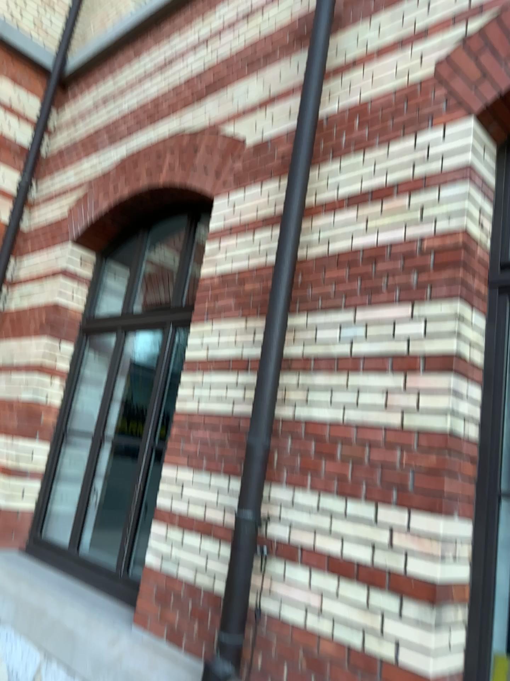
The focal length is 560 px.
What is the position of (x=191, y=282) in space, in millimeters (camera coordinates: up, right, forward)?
(344, -423, 3783)

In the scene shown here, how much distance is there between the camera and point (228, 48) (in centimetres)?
388

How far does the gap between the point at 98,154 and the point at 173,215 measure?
4.66ft

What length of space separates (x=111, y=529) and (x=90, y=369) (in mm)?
1280

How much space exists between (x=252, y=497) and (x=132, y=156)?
10.0ft

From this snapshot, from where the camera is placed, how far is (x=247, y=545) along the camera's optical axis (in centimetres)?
235

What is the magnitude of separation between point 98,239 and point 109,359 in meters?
0.98

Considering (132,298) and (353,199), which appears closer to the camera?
(353,199)

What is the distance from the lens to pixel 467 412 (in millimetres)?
2053

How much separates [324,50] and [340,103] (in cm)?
42

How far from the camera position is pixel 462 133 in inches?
92.0

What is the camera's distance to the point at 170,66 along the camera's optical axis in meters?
4.48

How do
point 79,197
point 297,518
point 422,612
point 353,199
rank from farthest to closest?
point 79,197, point 353,199, point 297,518, point 422,612

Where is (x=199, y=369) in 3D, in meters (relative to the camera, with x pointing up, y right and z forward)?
(-0.20, -0.30, 3.03)

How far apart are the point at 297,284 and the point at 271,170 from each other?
817mm

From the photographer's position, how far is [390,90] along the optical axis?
2.68 m

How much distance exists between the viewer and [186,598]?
259cm

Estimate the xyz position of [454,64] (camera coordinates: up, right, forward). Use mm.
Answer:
(1172, 872, 2449)

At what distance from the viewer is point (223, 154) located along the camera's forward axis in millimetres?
3523

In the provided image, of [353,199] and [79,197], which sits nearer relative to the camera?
[353,199]

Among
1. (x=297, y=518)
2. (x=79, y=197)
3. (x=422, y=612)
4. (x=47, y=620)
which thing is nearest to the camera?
(x=422, y=612)

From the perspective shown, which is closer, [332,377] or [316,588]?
[316,588]

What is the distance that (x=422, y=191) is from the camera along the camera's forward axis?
238 centimetres
